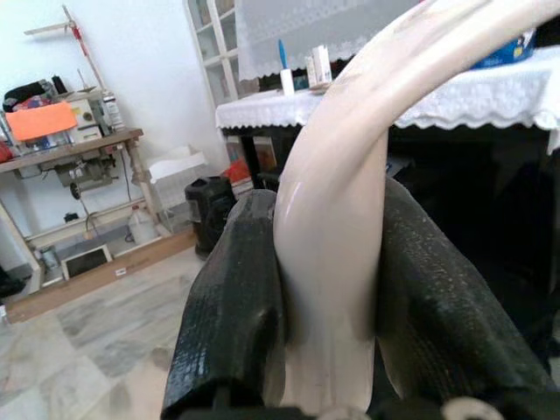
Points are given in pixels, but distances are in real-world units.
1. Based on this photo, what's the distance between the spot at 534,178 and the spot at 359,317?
92.2 centimeters
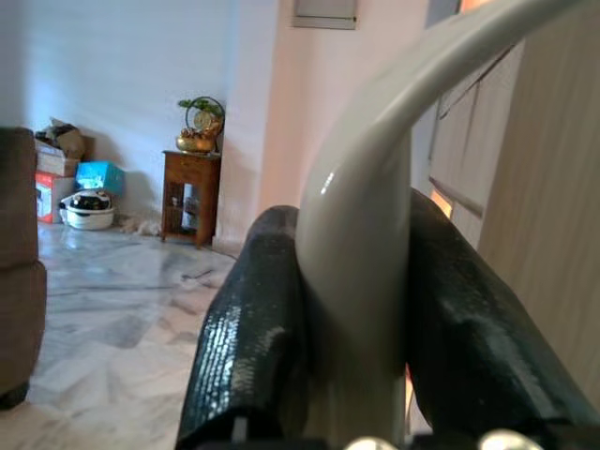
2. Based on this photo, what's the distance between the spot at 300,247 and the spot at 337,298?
1.1 centimeters
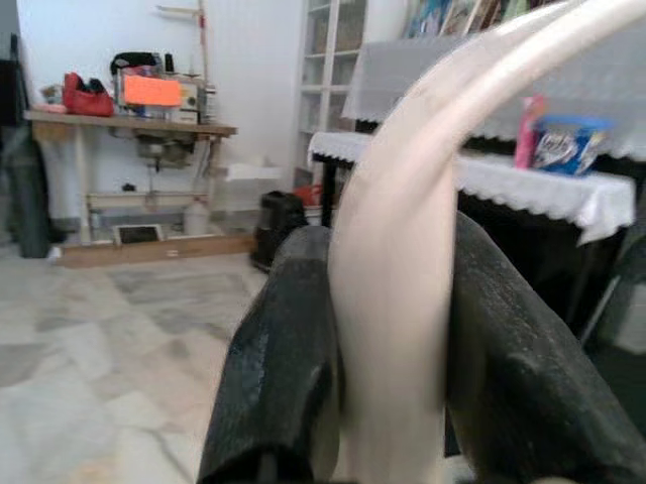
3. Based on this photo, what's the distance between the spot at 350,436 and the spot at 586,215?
119.2 centimeters
